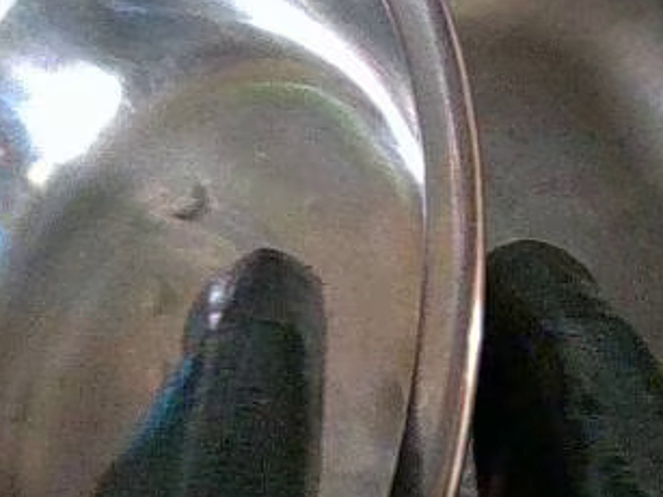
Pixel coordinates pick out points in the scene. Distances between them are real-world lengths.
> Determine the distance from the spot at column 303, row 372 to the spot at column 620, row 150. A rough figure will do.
About 0.24 meters.
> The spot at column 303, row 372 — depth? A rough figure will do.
About 0.08 meters.
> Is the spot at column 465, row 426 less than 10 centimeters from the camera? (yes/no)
Yes.
